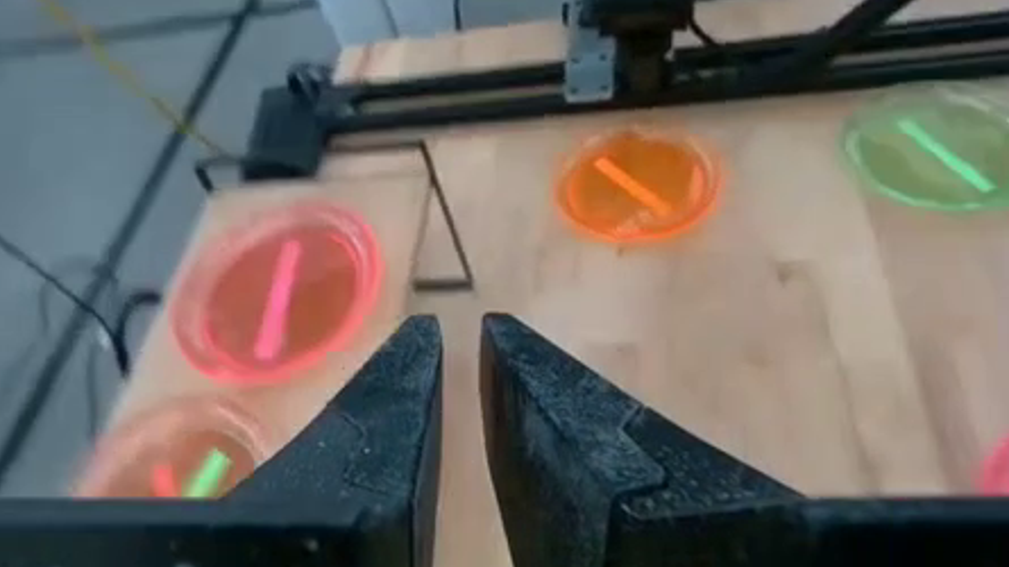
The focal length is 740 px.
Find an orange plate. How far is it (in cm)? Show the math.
Location: (638, 184)
Opposite edges: (556, 187), (717, 187)
Span in pixels = 717 - 556 = 161 px
True span ≈ 14.7 cm
Depth = focal length · true span / span in pixels = 740 · 14.7 / 161 = 67.6 cm
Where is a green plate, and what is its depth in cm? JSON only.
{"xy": [946, 148], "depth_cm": 62.8}
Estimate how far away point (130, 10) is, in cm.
330.0
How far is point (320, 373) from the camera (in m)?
0.477
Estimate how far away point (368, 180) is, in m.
0.588
